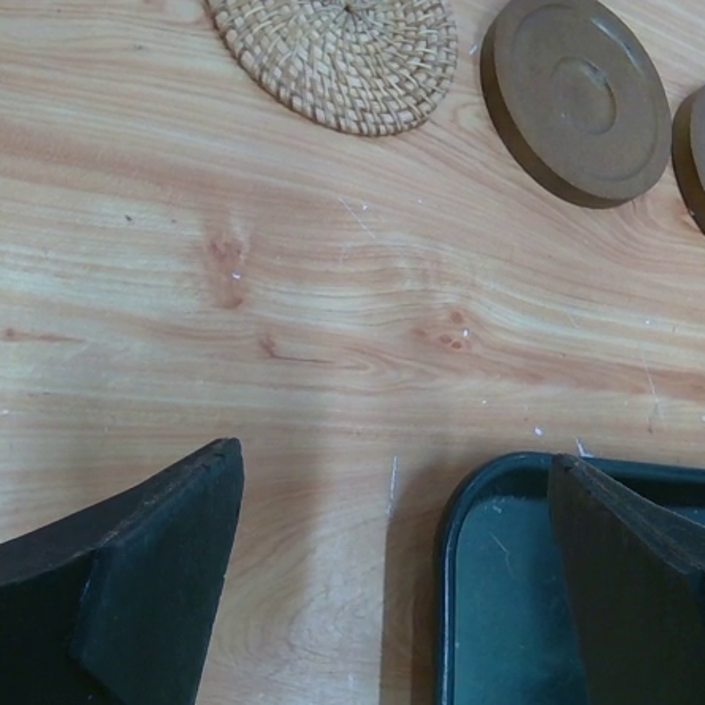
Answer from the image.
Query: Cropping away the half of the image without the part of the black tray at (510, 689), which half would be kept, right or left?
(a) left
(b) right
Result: b
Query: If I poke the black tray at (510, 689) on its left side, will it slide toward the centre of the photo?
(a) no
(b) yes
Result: a
